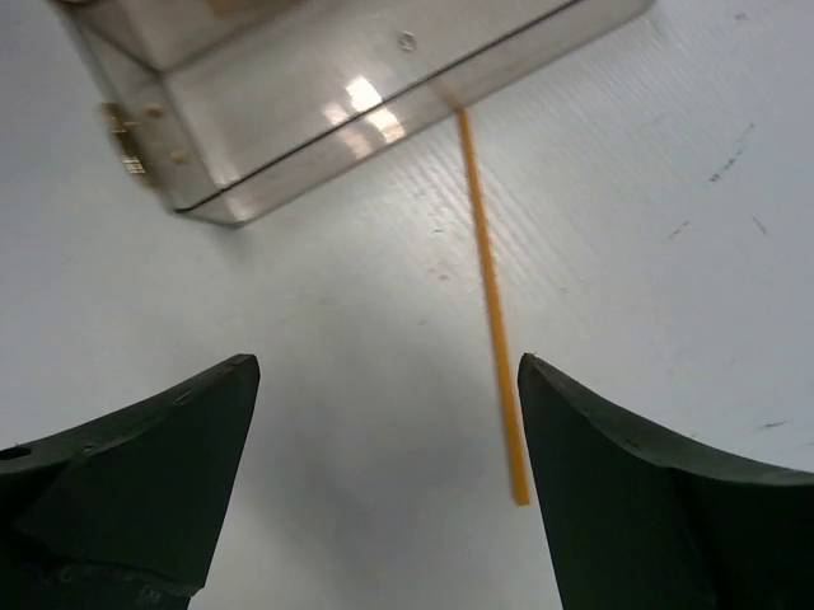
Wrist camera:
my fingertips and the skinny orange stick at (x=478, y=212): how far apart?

111 millimeters.

